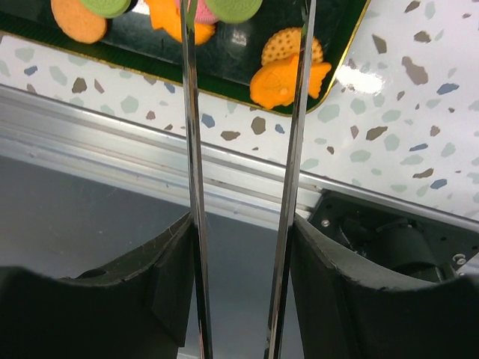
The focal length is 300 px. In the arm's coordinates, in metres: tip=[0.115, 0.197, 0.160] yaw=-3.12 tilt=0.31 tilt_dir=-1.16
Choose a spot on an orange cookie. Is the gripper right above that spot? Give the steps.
Orange cookie: pixel (77, 22)
Where the gripper would land: (264, 111)
Gap right in the picture ≈ -0.150 m
Gap up in the picture ≈ 0.075 m
Picture right, in the arm's axes = (cos(yaw), sin(yaw)) = (cos(-3.12), sin(-3.12)) = (-1.000, -0.022)
Picture up, in the arm's axes = (-sin(yaw), cos(yaw)) = (0.022, -1.000)
Move = gap right × picture right + gap up × picture up = -0.150 × (-1.000, -0.022) + 0.075 × (0.022, -1.000) = (0.152, -0.072) m
New position = tip + move = (0.115, 0.197) + (0.152, -0.072) = (0.267, 0.125) m
Distance to move = √(0.152² + (-0.072)²) = 0.168 m
Lined up (within 0.02 m)? 0.168 ≥ 0.02, so no
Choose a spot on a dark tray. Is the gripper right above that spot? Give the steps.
Dark tray: pixel (228, 60)
Where the gripper would land: (264, 111)
Gap right in the picture ≈ -0.031 m
Gap up in the picture ≈ 0.046 m
Picture right, in the arm's axes = (cos(yaw), sin(yaw)) = (cos(-3.12), sin(-3.12)) = (-1.000, -0.022)
Picture up, in the arm's axes = (-sin(yaw), cos(yaw)) = (0.022, -1.000)
Move = gap right × picture right + gap up × picture up = -0.031 × (-1.000, -0.022) + 0.046 × (0.022, -1.000) = (0.032, -0.045) m
New position = tip + move = (0.115, 0.197) + (0.032, -0.045) = (0.147, 0.152) m
Distance to move = √(0.032² + (-0.045)²) = 0.055 m
Lined up (within 0.02 m)? 0.055 ≥ 0.02, so no
